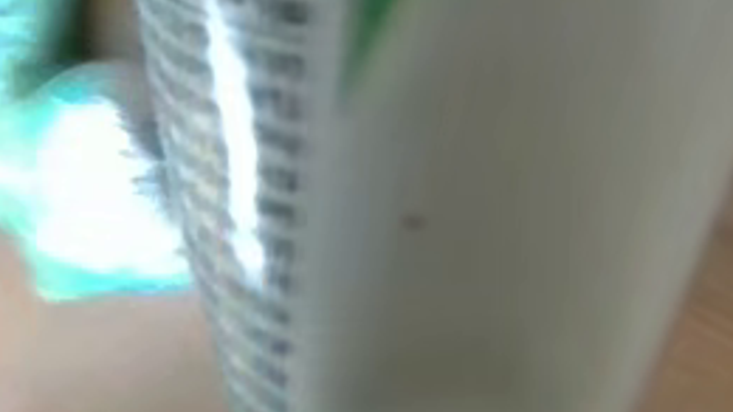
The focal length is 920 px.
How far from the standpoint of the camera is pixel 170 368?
0.285 metres

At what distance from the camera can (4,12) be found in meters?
0.231

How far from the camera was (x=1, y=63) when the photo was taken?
24.1 cm

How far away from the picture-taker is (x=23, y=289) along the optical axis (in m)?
0.347

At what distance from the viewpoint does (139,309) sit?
0.939 feet

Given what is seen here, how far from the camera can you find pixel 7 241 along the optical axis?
0.344 metres

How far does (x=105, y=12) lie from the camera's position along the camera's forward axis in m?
0.235

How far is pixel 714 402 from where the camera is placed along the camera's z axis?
15.0cm

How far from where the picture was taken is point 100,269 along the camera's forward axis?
22.2cm
